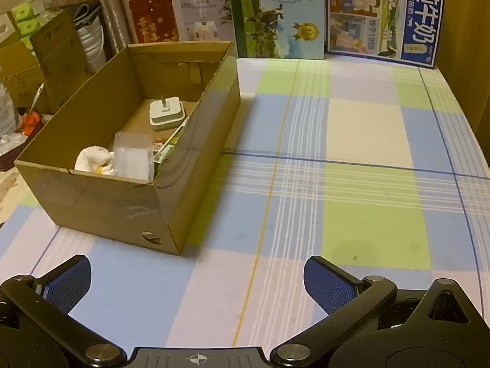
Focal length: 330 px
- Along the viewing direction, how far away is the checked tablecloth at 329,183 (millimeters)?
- Around 443 millimeters.
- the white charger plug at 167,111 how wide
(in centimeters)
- That'd be about 6.5 centimeters.
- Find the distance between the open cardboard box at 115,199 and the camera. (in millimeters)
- That's 348 millimeters.
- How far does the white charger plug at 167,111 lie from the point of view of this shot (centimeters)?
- Somewhere near 57.6 centimeters.
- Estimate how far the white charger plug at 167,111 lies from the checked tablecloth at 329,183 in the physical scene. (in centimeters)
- About 30.5 centimeters apart.
